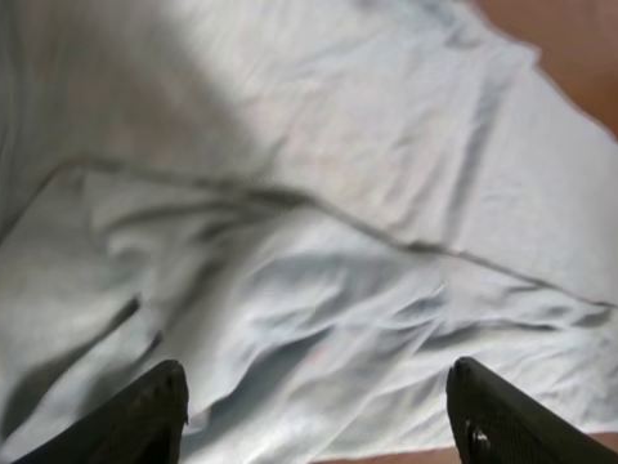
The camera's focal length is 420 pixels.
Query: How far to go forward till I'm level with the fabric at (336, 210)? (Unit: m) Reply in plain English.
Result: I'd say 0.140 metres.
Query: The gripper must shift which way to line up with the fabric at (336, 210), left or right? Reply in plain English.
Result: That's right.
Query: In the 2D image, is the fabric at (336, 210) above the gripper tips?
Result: Yes.
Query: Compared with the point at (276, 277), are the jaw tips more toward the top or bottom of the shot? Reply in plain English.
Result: The jaw tips are closer to the bottom edge than the point at (276, 277).
